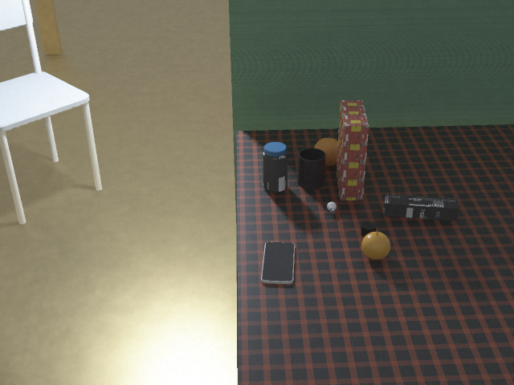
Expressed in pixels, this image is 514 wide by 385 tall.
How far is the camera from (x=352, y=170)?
1720 millimetres

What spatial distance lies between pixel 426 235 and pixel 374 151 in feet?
1.414

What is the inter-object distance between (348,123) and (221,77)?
2.637m

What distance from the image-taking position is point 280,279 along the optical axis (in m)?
1.483

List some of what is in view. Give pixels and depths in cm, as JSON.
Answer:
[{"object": "phone", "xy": [278, 263], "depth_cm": 153.2}, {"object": "box", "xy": [352, 150], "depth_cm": 168.9}]

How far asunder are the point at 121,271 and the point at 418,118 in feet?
4.035

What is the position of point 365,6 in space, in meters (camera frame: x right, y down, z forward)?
(0.320, -0.547, 1.986)

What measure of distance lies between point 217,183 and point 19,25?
110.3 cm

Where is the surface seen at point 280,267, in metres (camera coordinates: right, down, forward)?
(0.053, 0.169, 1.519)

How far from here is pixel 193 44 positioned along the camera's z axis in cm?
472.8

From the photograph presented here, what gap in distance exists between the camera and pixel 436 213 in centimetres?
167.8

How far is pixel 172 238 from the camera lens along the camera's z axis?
2.745 meters

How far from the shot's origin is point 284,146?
5.793 ft

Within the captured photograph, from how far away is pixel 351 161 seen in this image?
1.706 metres

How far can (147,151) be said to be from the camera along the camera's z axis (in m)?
3.382

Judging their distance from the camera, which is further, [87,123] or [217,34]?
[217,34]

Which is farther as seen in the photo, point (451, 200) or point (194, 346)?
point (194, 346)

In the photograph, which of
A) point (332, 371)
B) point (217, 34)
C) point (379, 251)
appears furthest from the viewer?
point (217, 34)
